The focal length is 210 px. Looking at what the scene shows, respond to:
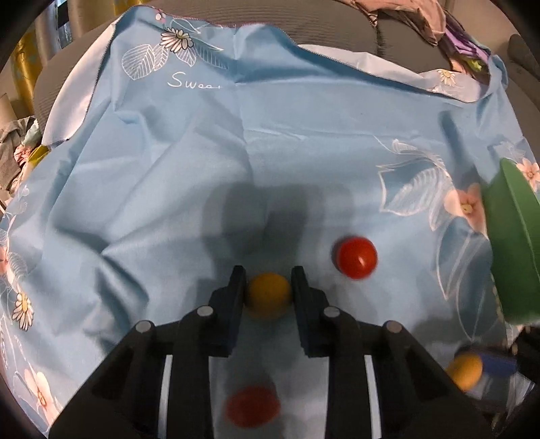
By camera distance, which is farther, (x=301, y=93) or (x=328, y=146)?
(x=301, y=93)

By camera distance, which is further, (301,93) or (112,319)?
(301,93)

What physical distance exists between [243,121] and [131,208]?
0.145 metres

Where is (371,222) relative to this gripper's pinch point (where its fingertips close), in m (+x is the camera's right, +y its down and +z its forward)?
(0.071, -0.034, 0.002)

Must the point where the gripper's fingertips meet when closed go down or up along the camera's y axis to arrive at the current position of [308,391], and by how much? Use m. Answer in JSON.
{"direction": "down", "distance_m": 0.067}

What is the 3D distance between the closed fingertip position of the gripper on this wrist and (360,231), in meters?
0.068

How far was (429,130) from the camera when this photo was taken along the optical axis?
23.6 cm

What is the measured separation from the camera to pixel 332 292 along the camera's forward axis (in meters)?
0.123

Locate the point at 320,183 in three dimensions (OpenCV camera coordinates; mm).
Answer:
(34, -26, 136)

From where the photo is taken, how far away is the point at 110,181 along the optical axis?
0.157 m

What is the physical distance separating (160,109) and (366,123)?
0.877 ft

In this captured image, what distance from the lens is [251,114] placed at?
21.4 centimetres

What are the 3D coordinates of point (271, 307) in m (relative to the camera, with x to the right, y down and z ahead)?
(0.000, 0.044, 0.098)

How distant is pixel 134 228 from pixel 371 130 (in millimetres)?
262

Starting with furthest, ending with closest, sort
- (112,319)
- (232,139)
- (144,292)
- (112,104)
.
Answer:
(112,104) → (232,139) → (144,292) → (112,319)

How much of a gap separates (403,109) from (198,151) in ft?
1.087

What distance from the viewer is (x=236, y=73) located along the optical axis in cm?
26.3

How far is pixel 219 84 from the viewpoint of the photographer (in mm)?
273

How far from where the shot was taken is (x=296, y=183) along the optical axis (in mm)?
138

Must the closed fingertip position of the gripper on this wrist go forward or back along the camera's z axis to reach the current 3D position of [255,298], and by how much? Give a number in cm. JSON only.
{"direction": "back", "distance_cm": 3.1}

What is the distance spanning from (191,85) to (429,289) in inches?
15.51

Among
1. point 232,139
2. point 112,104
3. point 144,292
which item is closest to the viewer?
point 144,292

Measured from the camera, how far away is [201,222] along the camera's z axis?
0.360 ft

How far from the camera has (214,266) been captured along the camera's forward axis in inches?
4.68

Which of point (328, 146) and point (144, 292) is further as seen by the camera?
point (328, 146)

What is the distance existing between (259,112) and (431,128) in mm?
285

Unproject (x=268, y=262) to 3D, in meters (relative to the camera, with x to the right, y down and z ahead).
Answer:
(-0.001, 0.026, 0.128)
